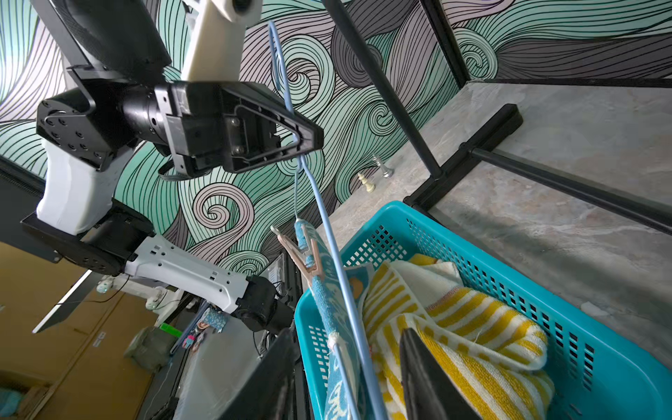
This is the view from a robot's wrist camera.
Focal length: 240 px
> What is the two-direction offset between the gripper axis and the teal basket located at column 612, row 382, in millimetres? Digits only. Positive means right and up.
[+203, -102]
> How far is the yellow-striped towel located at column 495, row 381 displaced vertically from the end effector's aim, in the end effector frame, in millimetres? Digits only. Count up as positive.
-107
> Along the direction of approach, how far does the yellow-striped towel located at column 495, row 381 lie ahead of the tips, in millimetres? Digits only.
46
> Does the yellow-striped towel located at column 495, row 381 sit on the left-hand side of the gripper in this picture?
No
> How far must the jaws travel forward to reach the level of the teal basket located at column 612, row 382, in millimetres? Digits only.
43
